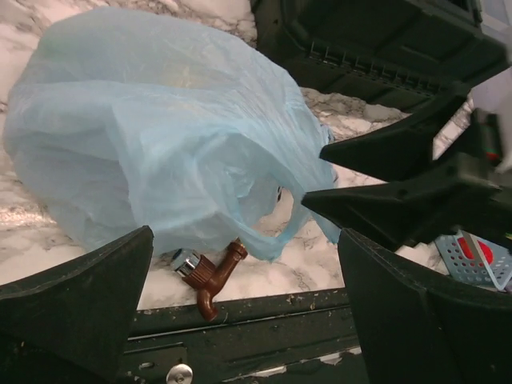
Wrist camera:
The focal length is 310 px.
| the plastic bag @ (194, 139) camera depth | 22.3 cm. |
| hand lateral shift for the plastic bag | Left 3.9 cm. |
